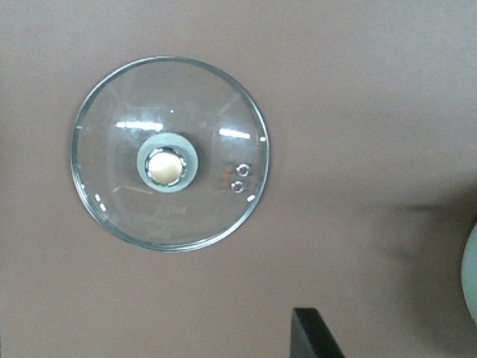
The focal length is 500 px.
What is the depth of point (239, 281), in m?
0.633
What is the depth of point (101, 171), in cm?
61.7
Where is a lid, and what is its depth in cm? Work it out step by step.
Pixel: (171, 141)
Opposite edges: (72, 139), (267, 167)
Span in pixels = √((267 − 72)² + (167 − 139)²) = 197 px
Physical span ≈ 24.1 cm
Distance from the camera = focal length × physical span / span in pixels = 500 × 24.1 / 197 = 61.2 cm
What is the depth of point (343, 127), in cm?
58.8
